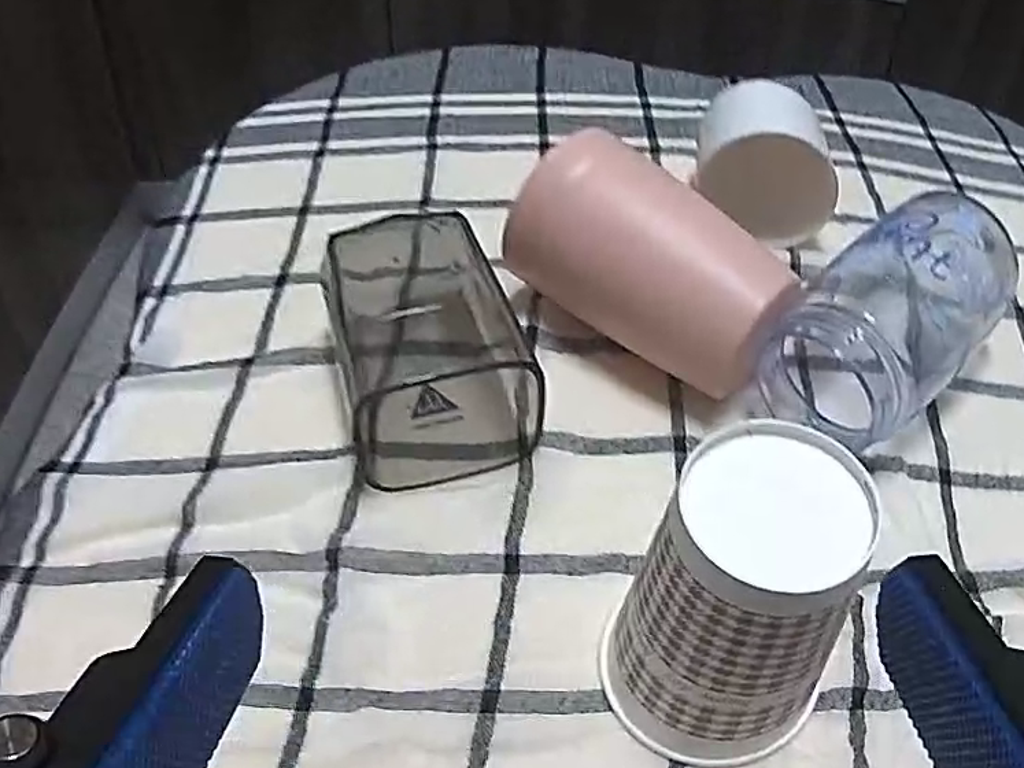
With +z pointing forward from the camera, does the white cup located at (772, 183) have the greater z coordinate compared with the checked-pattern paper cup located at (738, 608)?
yes
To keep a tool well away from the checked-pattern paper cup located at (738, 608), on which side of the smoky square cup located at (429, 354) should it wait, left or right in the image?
left
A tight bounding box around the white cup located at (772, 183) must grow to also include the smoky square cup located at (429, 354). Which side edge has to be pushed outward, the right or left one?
left
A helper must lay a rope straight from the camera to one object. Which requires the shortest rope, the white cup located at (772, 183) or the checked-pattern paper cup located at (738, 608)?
the checked-pattern paper cup
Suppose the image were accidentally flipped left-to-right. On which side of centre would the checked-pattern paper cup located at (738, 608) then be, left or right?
left
